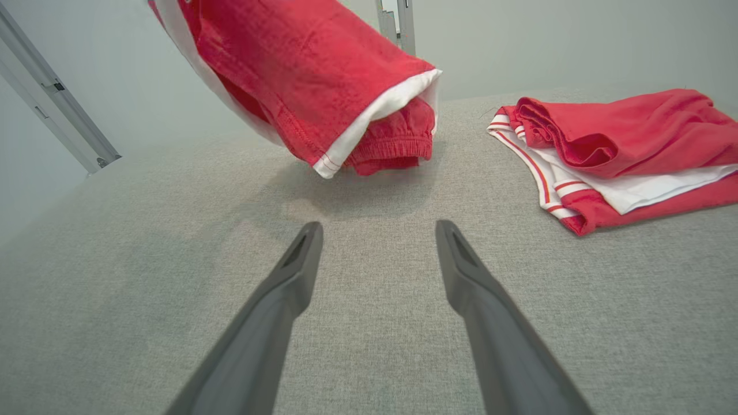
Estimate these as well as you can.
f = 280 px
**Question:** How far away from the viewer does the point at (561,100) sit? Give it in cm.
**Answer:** around 38.0 centimetres

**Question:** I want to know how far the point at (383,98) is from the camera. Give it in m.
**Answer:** around 0.211 metres

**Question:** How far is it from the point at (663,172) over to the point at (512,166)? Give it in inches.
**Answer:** around 4.5 inches

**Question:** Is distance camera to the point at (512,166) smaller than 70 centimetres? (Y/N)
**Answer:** Y

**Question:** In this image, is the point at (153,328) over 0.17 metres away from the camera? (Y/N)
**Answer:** Y

